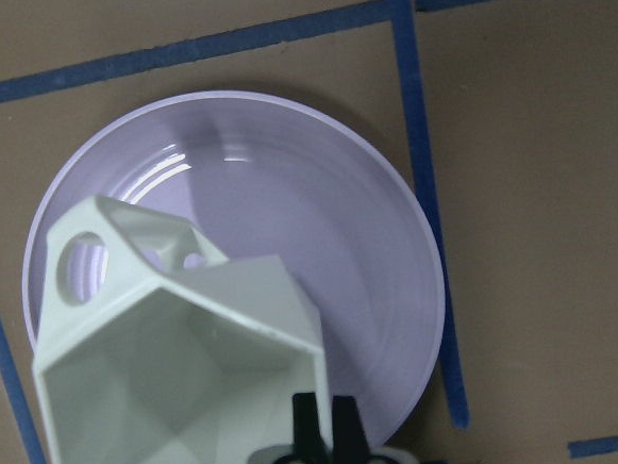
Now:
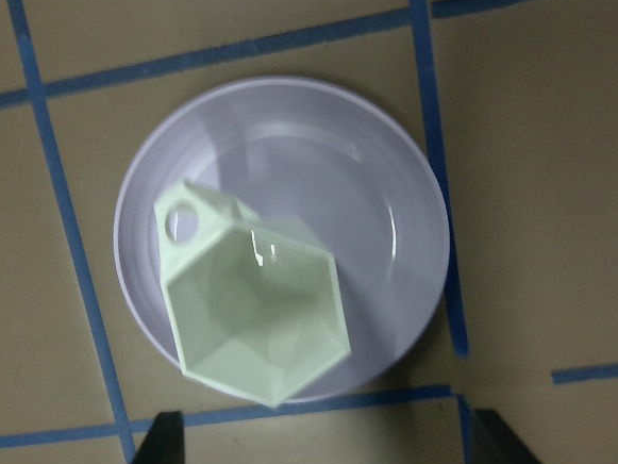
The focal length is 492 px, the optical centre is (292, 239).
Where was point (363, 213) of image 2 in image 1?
[336, 254]
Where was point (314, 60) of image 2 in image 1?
[270, 65]
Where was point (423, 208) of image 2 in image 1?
[411, 248]
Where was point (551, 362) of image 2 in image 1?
[567, 432]
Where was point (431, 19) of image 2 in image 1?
[415, 13]
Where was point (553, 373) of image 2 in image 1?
[570, 445]
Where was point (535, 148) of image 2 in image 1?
[547, 172]
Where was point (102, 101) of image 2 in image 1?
[7, 119]
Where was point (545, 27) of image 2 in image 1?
[557, 21]
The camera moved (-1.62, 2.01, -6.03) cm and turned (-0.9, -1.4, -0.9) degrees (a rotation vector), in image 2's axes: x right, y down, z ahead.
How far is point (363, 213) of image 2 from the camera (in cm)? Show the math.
Same point in image 1: (336, 254)
Lens distortion: small
Corrected for the turn = (336, 254) rotated by (0.9, 1.4, 0.9) degrees = (348, 247)
Disparity in y = 247 − 213 = 34 px
Pixels from centre = 247 − 239 = 8 px
Depth = (focal length × move down − pixels from centre × move ahead) ÷ disparity = (492 × 2.01 − 8 × (-6.03)) ÷ 34 = (988.92 − (-48.24)) ÷ 34 = 1037.16 ÷ 34 = 30.5 cm
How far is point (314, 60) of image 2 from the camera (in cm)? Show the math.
Same point in image 1: (270, 65)
Lens distortion: small
Corrected for the turn = (270, 65) rotated by (0.9, 1.4, 0.9) degrees = (285, 56)
Disparity in x = 285 − 314 = -29 px
Pixels from centre = 285 − 292 = -7 px
Depth = (focal length × move right − pixels from centre × move ahead) ÷ disparity = (492 × (-1.62) − (-7) × (-6.03)) ÷ (-29) = (-797.04 − 42.21) ÷ (-29) = -839.25 ÷ (-29) = 28.9 cm
